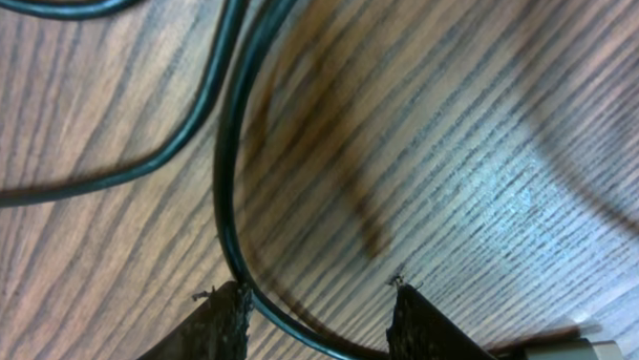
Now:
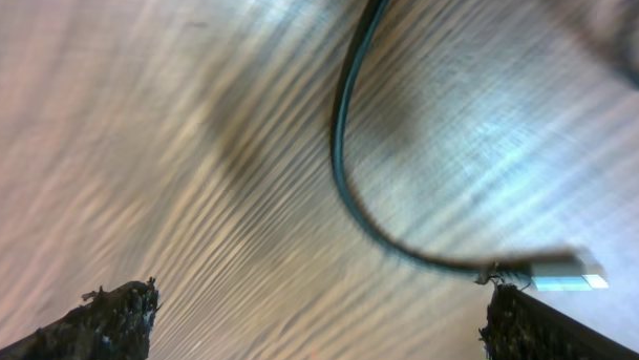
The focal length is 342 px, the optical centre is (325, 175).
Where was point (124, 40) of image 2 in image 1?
[144, 251]
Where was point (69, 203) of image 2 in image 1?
out of view
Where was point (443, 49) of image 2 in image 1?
[472, 243]
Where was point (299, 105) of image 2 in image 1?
[326, 297]
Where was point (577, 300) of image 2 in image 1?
out of view
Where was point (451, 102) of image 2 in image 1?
[486, 286]
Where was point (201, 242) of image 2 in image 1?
out of view
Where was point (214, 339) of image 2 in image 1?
out of view
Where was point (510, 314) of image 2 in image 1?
on the gripper
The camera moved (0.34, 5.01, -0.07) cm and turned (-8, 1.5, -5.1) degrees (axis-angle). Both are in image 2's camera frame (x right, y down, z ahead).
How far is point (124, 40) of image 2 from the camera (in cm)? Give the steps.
In image 1: (144, 251)
Lens distortion: small
Without the rotation = (144, 251) rotated by (8, -1.5, 5.1) degrees = (132, 186)
Disparity in y = 186 − 40 = 146 px
Pixels from centre = 186 − 175 = 11 px
Depth = (focal length × move down − pixels from centre × move ahead) ÷ disparity = (342 × 5.01 − 11 × (-0.07)) ÷ 146 = (1713.42 − (-0.77)) ÷ 146 = 1714.19 ÷ 146 = 11.7 cm
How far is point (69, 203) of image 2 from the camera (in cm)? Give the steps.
In image 1: out of view, so can't triangulate
Estimated depth ≈ 15.6 cm
